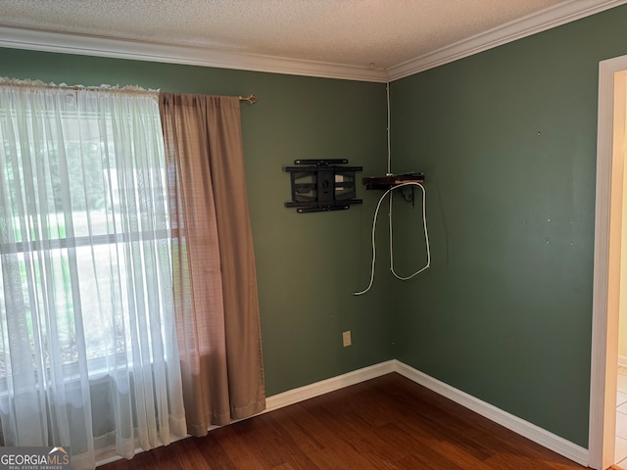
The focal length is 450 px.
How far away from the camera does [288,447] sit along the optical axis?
2.69 m

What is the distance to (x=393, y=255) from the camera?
3574 mm

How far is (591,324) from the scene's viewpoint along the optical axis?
2311 millimetres

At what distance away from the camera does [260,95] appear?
2943 mm

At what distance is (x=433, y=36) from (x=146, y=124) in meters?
1.74

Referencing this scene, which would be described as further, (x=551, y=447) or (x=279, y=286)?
(x=279, y=286)

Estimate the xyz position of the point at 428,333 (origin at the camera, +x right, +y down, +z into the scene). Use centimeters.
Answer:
(86, 73, 334)

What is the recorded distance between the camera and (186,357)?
2.67m

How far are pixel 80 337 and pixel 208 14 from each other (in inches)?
69.8

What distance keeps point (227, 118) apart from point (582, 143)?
195 centimetres

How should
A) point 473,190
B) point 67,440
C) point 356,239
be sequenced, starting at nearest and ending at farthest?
1. point 67,440
2. point 473,190
3. point 356,239

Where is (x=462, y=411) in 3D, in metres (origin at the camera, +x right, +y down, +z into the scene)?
(1.00, 1.18, 3.00)

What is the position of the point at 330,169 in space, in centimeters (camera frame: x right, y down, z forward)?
(12, -47, 323)

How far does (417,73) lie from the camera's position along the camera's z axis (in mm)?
3199

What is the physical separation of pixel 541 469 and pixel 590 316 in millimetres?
848

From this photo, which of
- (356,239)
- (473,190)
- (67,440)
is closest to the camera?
(67,440)

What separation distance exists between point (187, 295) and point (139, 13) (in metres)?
1.50

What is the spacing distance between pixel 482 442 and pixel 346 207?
176cm

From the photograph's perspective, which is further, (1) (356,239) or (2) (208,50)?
(1) (356,239)

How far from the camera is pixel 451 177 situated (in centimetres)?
302

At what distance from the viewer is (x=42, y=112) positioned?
7.38 ft

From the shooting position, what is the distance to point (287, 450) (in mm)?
2662

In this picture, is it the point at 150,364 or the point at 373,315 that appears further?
the point at 373,315
